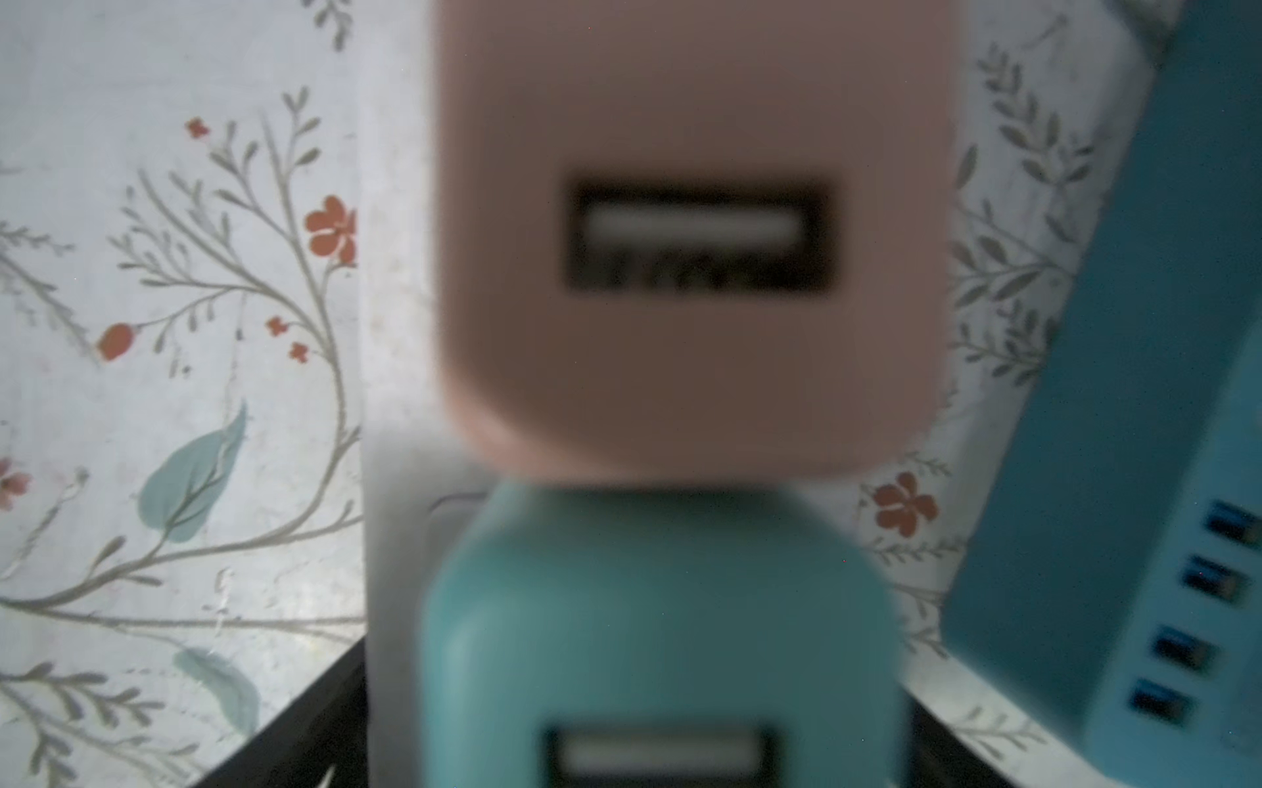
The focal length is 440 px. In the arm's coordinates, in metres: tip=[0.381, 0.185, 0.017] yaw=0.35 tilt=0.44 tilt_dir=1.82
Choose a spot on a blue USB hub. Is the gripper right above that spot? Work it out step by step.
Blue USB hub: pixel (1126, 478)
Where the gripper would land: (601, 616)
Offset right in the picture ≈ 0.096 m
Offset up in the picture ≈ 0.034 m
Picture right, in the arm's axes = (cos(yaw), sin(yaw)) = (cos(0.35), sin(0.35)) = (0.939, 0.343)
Picture up, in the arm's axes = (-sin(yaw), cos(yaw)) = (-0.343, 0.939)
Move = offset right × picture right + offset up × picture up = 0.096 × (0.939, 0.343) + 0.034 × (-0.343, 0.939) = (0.078, 0.065) m
Goal = tip + move = (0.381, 0.185) + (0.078, 0.065) = (0.459, 0.250) m
Length of the move = √(0.078² + 0.065²) = 0.102 m
Lined up (within 0.02 m)? 0.102 ≥ 0.02, so no
